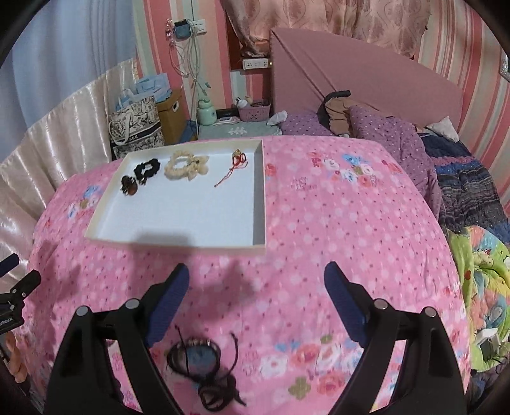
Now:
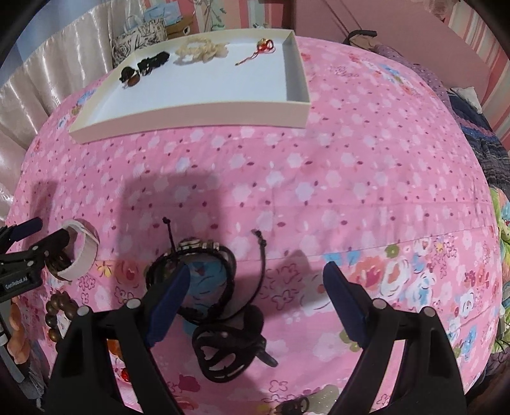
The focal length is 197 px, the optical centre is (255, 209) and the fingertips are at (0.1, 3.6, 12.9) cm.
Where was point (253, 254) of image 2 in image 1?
[231, 346]
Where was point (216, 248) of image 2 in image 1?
[208, 343]
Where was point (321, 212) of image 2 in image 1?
[273, 319]
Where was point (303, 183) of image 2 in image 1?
[262, 301]
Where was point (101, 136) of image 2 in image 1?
[113, 245]
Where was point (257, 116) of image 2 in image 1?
[230, 251]
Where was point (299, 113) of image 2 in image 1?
[259, 250]
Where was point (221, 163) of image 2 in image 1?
[208, 288]
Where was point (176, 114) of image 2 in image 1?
[171, 248]
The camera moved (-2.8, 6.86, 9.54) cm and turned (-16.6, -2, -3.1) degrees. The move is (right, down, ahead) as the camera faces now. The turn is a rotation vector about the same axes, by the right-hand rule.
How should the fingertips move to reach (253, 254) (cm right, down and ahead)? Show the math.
Match in image 1: (231, 346)
Lens distortion: too large to triangulate
Estimated depth ≈ 14.3 cm
Right of the camera = (x − centre x) × depth ÷ focal length = (253 − 255) × 14.3 ÷ 197 = -0.1 cm
Down from the camera = (y − centre y) × depth ÷ focal length = (254 − 209) × 14.3 ÷ 197 = 3.3 cm
From the fingertips = (right, down, depth) − fingertips = (-0.1, 3.3, 14.3) − (0.1, 3.6, 12.9) = (-0.2, -0.3, 1.4) cm
Would closing now pinch that exact spot? maybe
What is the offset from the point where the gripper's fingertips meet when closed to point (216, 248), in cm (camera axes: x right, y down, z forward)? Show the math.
Match in image 1: (208, 343)
Lens distortion: too large to triangulate
Estimated depth ≈ 13.6 cm
Right of the camera ≈ -2.8 cm
Down from the camera ≈ 2.8 cm
From the fingertips = (right, down, depth) − fingertips = (-2.8, 2.8, 13.6) − (0.1, 3.6, 12.9) = (-2.9, -0.8, 0.7) cm
Would closing now pinch that exact spot? maybe
